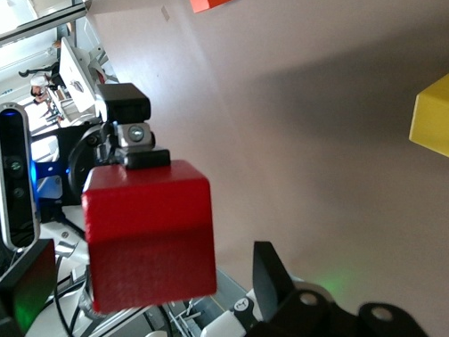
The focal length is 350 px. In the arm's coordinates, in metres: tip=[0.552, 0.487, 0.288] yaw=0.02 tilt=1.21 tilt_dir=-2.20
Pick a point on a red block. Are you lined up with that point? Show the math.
Red block: pixel (149, 232)
Spot straight below the gripper: right of the picture
Gap right in the picture ≈ -0.022 m
Gap up in the picture ≈ -0.038 m
Picture right, in the arm's axes = (cos(yaw), sin(yaw)) = (cos(0.02), sin(0.02)) = (1.000, 0.020)
Picture up, in the arm's axes = (-sin(yaw), cos(yaw)) = (-0.020, 1.000)
Move = gap right × picture right + gap up × picture up = -0.022 × (1.000, 0.020) + (-0.038) × (-0.020, 1.000) = (-0.021, -0.038) m
Goal = tip + move = (0.552, 0.487) + (-0.021, -0.038) = (0.531, 0.449) m
Distance to move = √((-0.021)² + (-0.038)²) = 0.043 m
Lined up (within 0.02 m)? 0.043 ≥ 0.02, so no
